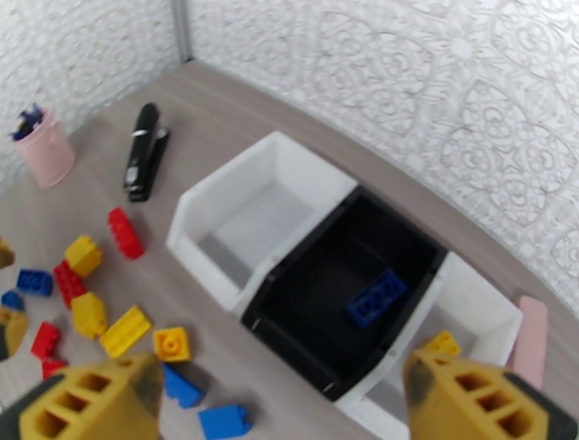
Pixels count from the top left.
The depth of the black tray at (304, 354) is 24.9 cm.
Pixel (116, 123) appears at a camera distance of 48.7 cm.
From the lens, pixel (310, 333) is about 30.1 cm away.
The camera's distance to pixel (501, 54) comes out to 23.8 cm.
Between pixel (104, 32) and pixel (530, 243), the one closer to the camera is pixel (530, 243).
In this image, the depth of pixel (374, 335) is roughly 29.3 cm.
The camera sees pixel (244, 21) at a depth of 48.1 cm.
